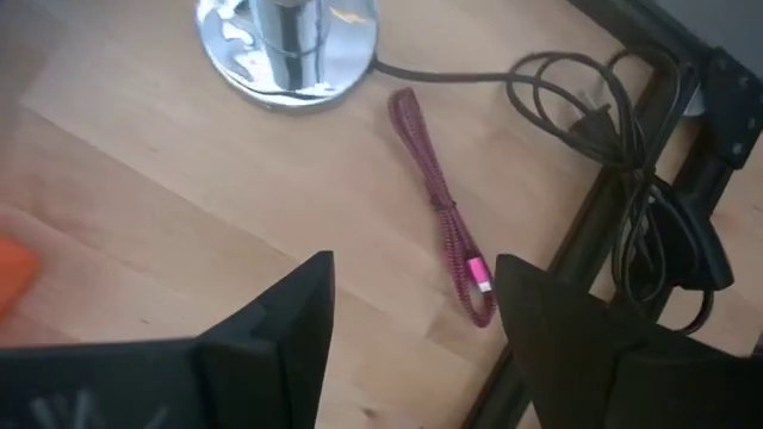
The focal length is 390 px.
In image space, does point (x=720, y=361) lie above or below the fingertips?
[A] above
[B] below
[B]

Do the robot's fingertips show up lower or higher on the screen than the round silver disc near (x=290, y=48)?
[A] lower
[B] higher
[A]

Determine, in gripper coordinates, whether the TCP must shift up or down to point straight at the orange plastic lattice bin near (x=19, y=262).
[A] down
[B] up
[A]

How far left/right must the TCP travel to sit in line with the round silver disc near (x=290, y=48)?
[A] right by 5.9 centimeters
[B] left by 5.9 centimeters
[B]

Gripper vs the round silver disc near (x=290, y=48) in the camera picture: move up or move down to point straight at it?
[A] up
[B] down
[A]

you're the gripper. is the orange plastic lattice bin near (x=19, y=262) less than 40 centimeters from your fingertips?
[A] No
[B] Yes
[B]

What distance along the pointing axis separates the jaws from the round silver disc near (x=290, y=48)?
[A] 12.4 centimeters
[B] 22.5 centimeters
[A]

